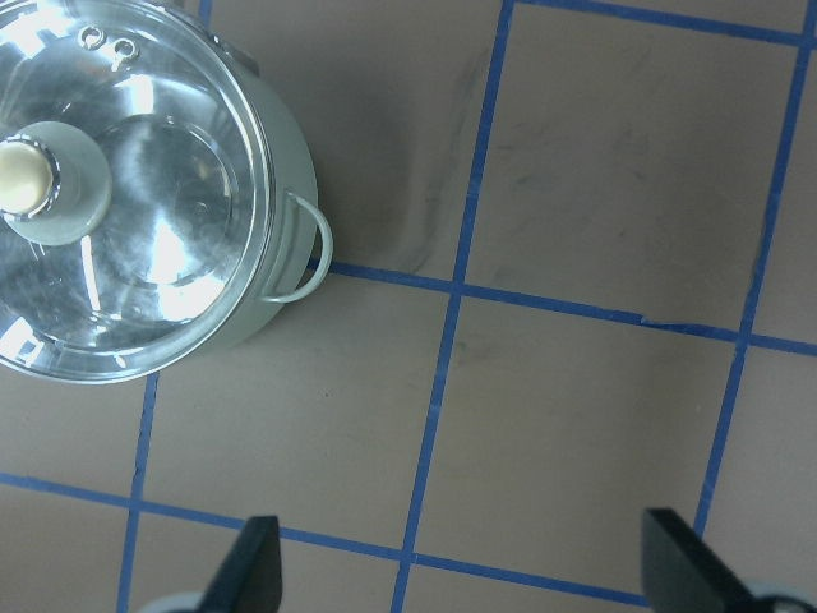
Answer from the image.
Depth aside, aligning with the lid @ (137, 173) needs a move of 18.9 centimetres left and 12.4 centimetres up.
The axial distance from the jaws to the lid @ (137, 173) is 23.2 centimetres.
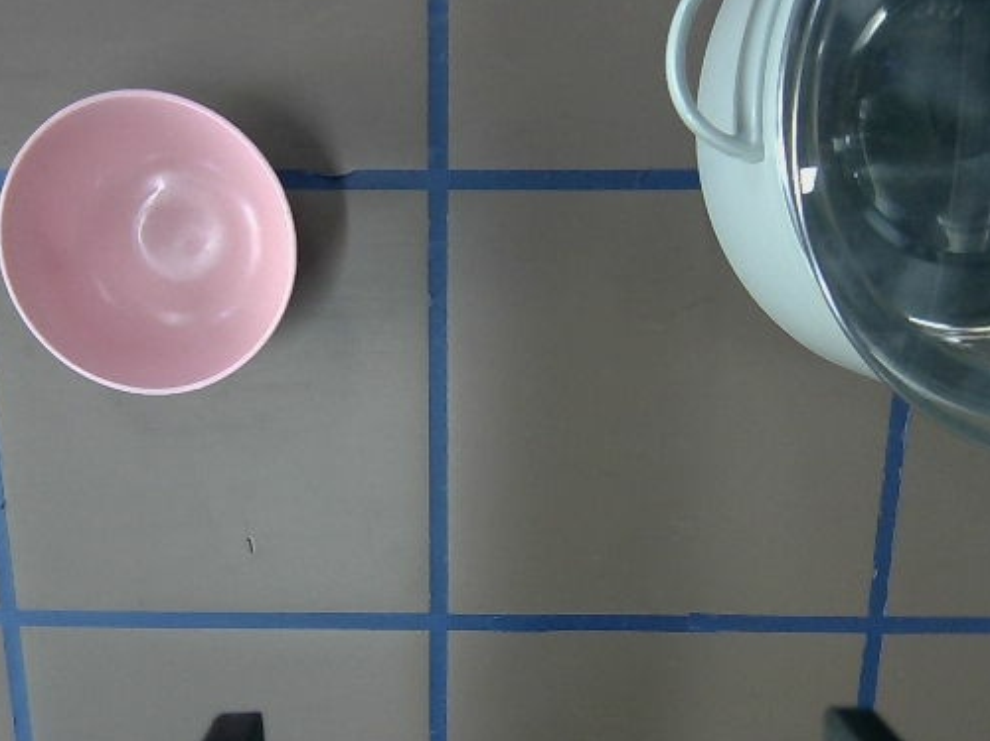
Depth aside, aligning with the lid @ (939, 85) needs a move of 19.4 centimetres right and 17.1 centimetres up.
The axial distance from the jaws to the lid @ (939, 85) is 25.6 centimetres.
